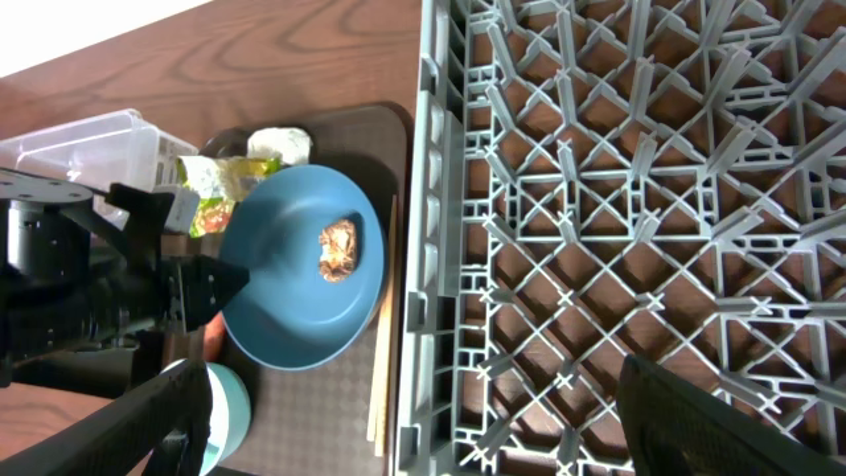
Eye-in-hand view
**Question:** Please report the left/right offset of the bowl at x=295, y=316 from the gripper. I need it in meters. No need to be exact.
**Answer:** left 0.14

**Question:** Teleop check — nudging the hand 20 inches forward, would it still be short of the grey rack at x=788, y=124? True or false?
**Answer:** False.

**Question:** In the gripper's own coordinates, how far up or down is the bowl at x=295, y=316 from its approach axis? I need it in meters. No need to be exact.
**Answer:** down 0.20

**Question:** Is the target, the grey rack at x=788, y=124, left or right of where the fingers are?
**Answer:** right

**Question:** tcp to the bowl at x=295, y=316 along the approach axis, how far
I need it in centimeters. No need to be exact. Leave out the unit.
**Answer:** 31

